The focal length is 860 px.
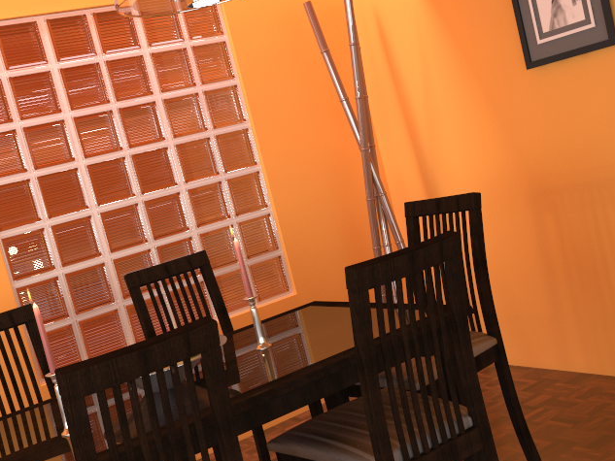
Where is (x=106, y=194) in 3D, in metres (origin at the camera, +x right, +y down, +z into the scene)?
(-0.73, -0.13, 3.11)

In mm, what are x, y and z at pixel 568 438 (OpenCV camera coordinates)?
(785, 625, 2602)

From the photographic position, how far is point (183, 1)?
217 centimetres

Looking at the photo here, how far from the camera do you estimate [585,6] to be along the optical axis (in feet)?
8.99

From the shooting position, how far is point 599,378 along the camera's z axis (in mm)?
3054

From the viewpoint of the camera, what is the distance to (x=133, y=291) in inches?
102

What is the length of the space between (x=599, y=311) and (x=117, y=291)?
171 cm

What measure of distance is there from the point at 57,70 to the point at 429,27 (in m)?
1.40

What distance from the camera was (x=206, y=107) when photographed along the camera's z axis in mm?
3345

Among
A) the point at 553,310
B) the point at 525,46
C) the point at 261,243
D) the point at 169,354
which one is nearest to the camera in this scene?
the point at 169,354

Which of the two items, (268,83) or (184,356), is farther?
(268,83)

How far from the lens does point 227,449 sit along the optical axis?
1.50m

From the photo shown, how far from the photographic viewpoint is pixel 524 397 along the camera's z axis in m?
3.04

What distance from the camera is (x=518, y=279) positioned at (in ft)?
10.8

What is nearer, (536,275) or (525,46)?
(525,46)

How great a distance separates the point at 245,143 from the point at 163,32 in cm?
53

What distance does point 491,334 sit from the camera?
2441 mm

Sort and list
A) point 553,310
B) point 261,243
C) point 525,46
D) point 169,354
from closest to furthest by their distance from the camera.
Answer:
1. point 169,354
2. point 525,46
3. point 553,310
4. point 261,243

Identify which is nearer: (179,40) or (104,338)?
(104,338)

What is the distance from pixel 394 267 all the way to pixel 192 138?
1.82 meters

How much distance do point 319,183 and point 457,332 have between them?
185 cm

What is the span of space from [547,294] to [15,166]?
6.43 ft

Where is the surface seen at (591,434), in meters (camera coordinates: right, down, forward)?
(0.85, 0.61, 2.59)
